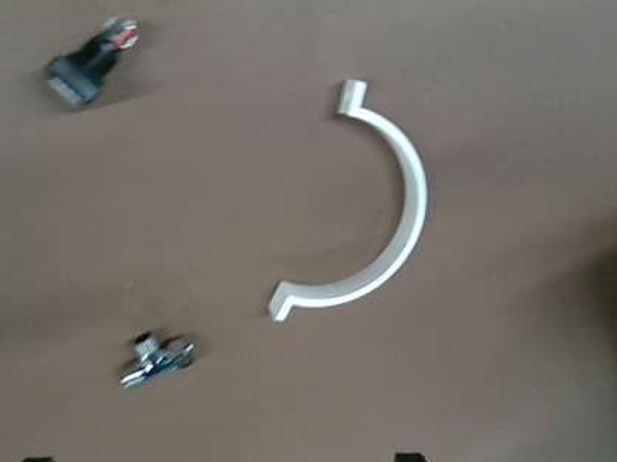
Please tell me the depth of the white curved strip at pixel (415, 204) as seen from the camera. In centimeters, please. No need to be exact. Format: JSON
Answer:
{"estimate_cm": 47}
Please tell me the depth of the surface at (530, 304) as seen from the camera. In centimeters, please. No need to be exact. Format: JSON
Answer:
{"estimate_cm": 55}
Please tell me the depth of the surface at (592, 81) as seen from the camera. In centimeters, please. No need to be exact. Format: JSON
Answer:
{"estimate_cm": 50}
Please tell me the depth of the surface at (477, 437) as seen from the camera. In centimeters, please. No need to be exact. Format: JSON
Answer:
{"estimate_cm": 58}
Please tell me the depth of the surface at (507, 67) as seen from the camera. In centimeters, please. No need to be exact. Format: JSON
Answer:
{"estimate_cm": 47}
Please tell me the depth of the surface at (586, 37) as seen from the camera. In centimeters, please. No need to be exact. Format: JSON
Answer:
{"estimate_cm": 48}
